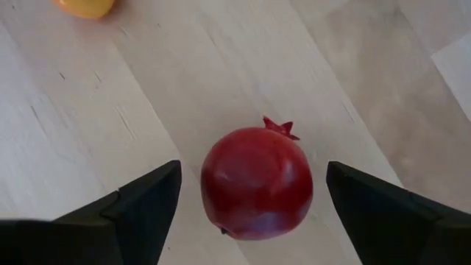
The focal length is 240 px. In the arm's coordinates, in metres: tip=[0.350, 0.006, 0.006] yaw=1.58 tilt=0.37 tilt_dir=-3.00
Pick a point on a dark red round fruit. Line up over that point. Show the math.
Dark red round fruit: pixel (257, 185)
Spot straight below the gripper: (257, 172)
Gap right in the image: about -0.001 m
Gap up in the image: about -0.001 m
Image right, in the arm's axes = (cos(yaw), sin(yaw)) = (cos(1.58), sin(1.58)) = (-0.009, 1.000)
Image up, in the arm's axes = (-sin(yaw), cos(yaw)) = (-1.000, -0.009)
Move = gap right * image right + gap up * image up = -0.001 * (-0.009, 1.000) + (-0.001) * (-1.000, -0.009) = (0.001, -0.001) m
Target = tip + move = (0.350, 0.006) + (0.001, -0.001) = (0.351, 0.005) m
Length of the move = sqrt(0.001^2 + (-0.001)^2) = 0.001 m
Lined up already (within 0.02 m)? 0.001 < 0.02, so yes
